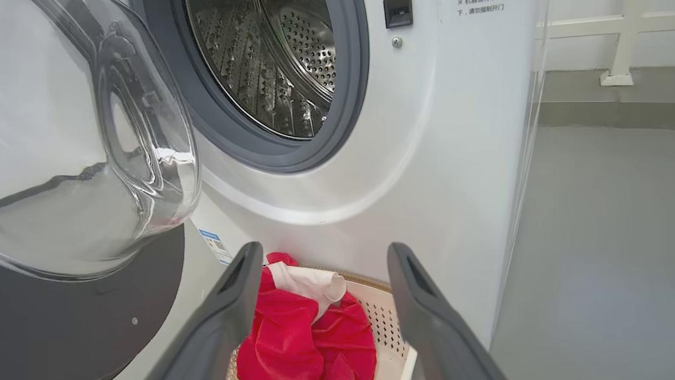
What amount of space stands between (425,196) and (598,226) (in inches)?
20.27

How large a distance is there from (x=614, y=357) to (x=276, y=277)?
0.48 meters

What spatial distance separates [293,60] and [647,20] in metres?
0.93

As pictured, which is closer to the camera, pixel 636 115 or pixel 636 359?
pixel 636 359

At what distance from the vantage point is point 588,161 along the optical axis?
0.81m

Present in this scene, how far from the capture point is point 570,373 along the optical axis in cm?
42.7

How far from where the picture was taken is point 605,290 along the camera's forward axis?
0.52 meters

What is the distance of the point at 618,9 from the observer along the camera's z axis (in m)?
0.89

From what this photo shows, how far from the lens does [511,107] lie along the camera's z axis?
248 millimetres

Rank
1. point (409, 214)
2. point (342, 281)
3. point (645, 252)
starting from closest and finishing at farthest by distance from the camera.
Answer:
point (409, 214)
point (342, 281)
point (645, 252)

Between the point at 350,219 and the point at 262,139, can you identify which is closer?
the point at 350,219

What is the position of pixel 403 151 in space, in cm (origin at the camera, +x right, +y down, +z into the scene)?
(6.7, -3.8, 32.6)

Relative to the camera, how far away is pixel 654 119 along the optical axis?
868 mm

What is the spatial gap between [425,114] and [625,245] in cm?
55.8

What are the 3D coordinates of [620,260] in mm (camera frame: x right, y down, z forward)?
(492, 123, 559)

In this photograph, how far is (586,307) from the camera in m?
0.50

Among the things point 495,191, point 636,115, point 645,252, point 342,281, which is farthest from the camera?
point 636,115

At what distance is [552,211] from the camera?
2.265ft

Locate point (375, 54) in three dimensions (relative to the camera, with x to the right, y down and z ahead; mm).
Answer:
(34, -123, 293)

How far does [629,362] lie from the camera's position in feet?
1.39

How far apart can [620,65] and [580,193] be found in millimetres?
471

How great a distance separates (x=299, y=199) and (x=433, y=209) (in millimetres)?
205

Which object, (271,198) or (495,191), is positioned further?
(271,198)
